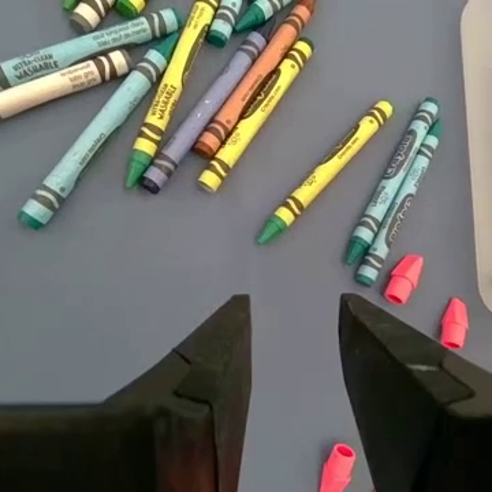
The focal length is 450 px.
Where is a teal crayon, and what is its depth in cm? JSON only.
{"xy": [52, 193], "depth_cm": 15.6}
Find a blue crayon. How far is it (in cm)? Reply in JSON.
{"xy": [422, 122], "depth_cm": 21.3}
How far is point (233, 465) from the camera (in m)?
0.08
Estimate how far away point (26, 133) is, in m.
0.16
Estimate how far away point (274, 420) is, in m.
0.19
